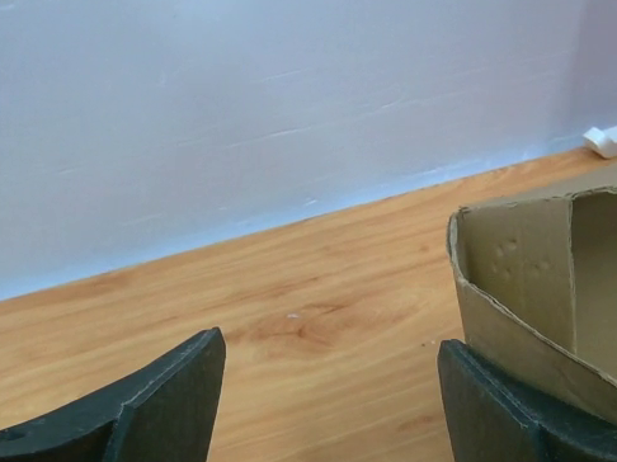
Operator: How much lateral travel brings the tool tip in line with the paper box near (550, 283)? (in centimeters) No need to be exact. Don't use digits.
Robot: right: five centimetres
Operator: Please report the distance between the lens and the paper box near (550, 283). (in centimeters) No need to be exact. Don't use digits.
Robot: eleven centimetres
